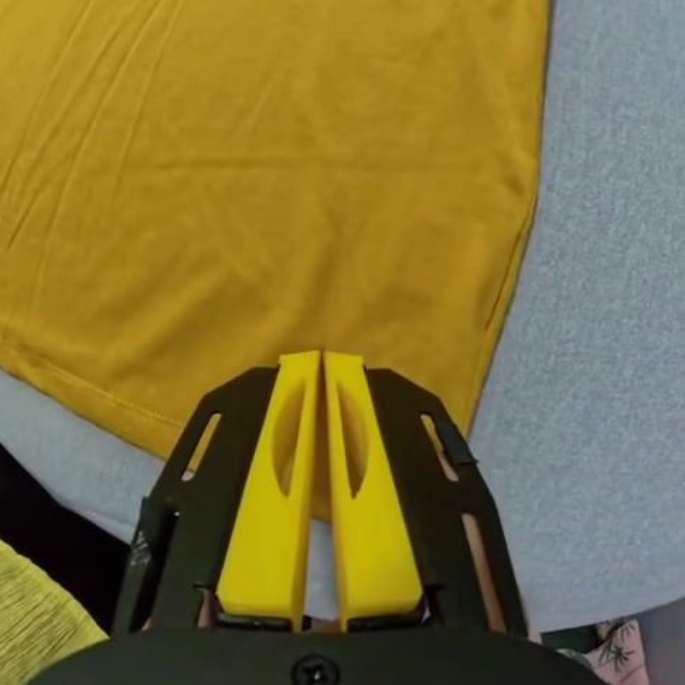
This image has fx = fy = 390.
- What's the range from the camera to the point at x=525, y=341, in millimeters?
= 221
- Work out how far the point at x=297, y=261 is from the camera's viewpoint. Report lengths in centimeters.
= 23.2
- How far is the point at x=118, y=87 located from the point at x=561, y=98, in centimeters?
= 30.8
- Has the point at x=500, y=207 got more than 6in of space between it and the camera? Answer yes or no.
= Yes
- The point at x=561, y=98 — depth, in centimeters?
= 20.1
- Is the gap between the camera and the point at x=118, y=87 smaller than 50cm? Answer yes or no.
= Yes
